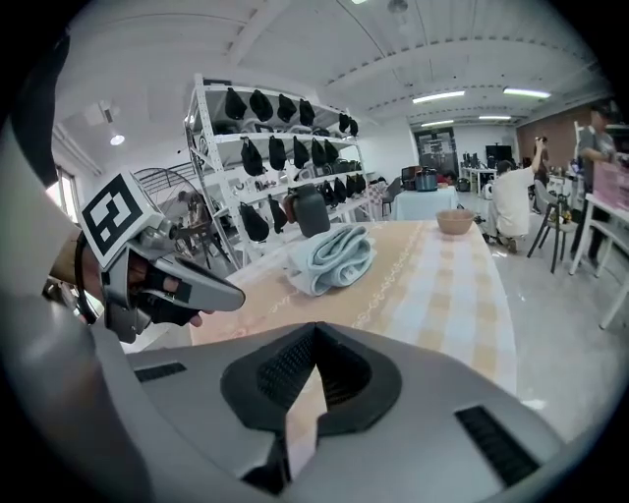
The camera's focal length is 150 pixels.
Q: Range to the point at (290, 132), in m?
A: The point at (290, 132) sits about 1.4 m away.
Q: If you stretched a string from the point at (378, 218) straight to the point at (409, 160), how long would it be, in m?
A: Around 3.4 m.
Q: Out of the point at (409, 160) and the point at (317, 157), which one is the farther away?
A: My answer is the point at (409, 160).
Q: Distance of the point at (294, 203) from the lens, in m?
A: The camera is 0.6 m from the point at (294, 203).
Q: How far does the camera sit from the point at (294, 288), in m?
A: It's about 0.3 m away.
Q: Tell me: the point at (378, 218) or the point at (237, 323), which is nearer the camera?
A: The point at (237, 323) is the nearer one.
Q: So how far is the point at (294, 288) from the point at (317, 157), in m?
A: roughly 1.3 m
